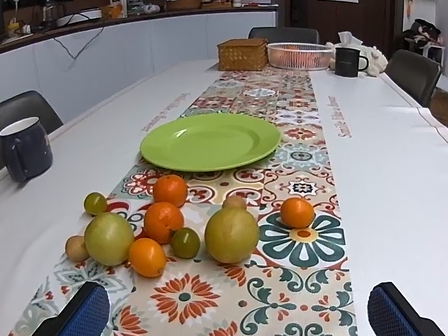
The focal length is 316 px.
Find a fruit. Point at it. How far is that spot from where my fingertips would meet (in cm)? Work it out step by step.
Where the fingertips would meet: pixel (241, 277), depth ≈ 12.9 cm
Fruit: pixel (231, 235), depth ≈ 26.0 cm
Forward = object depth - fingertip depth = 26.0 - 12.9 = 13.1 cm
Right of the fingertips ≈ -0.8 cm
Down from the fingertips ≈ 0.1 cm
Straight-line distance = √(forward² + right² + down²) = √(13.1² + (-0.8)² + 0.1²) = 13.1 cm
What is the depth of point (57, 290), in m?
0.250
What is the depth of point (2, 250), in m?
0.293
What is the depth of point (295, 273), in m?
0.267
